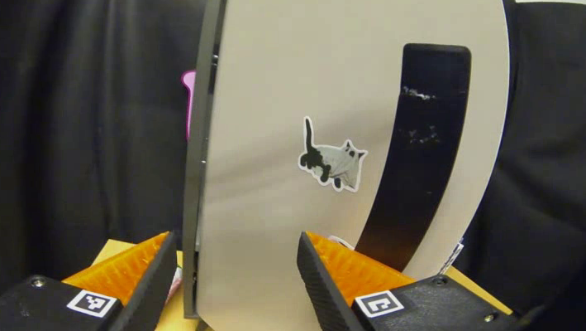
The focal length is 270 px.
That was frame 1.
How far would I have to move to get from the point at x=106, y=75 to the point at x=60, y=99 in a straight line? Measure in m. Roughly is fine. 0.13 metres
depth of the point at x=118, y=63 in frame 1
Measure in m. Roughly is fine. 0.47 metres
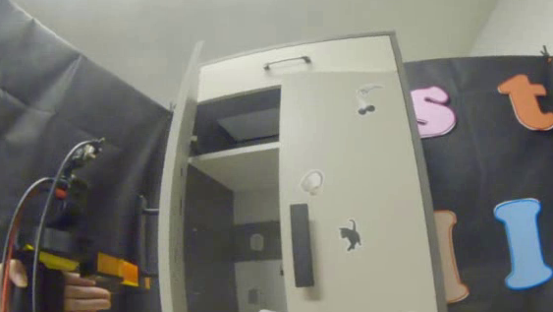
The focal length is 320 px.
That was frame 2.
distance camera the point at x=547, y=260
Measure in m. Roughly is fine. 0.65 metres
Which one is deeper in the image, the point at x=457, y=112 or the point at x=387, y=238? The point at x=457, y=112
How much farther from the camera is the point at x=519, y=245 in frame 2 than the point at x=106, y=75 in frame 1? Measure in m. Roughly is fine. 0.25 metres
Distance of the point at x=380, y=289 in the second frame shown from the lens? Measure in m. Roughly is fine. 0.42 metres
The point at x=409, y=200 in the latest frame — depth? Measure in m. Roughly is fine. 0.49 metres
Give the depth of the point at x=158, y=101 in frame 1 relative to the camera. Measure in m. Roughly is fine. 0.55 metres
